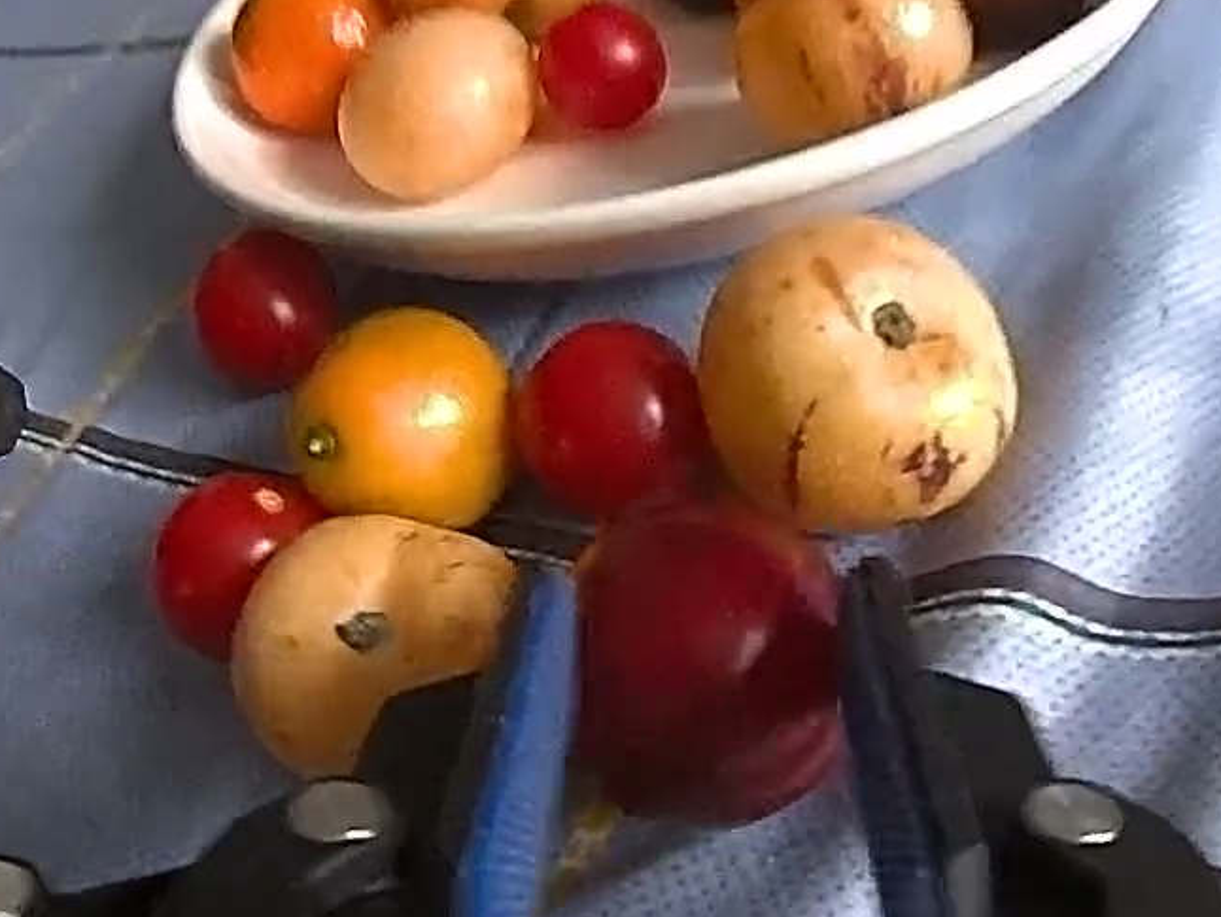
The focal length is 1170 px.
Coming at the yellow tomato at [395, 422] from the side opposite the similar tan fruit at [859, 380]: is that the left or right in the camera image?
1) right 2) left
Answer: 2
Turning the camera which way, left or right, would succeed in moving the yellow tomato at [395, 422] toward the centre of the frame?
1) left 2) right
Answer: 1
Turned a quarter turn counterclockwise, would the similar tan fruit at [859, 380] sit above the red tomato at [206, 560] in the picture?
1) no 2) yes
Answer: 2
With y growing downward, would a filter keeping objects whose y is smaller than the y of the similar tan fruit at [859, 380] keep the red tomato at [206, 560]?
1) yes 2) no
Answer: 2
